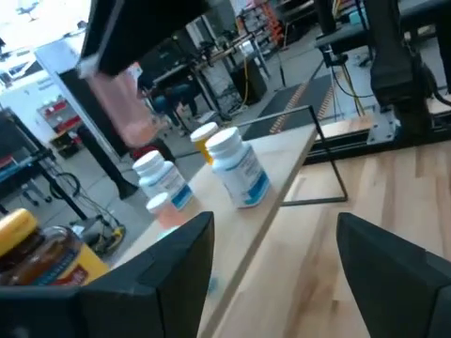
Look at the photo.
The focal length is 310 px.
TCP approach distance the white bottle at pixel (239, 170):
20.6 centimetres.
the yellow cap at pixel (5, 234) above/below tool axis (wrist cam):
Down: 5.8 centimetres.
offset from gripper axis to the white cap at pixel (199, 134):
Left: 8.5 centimetres, down: 4.8 centimetres.
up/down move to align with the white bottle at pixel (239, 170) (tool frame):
Down: 5.3 centimetres.
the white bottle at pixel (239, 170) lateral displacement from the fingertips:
Left: 2.1 centimetres.
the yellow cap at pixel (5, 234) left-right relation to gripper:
Left.
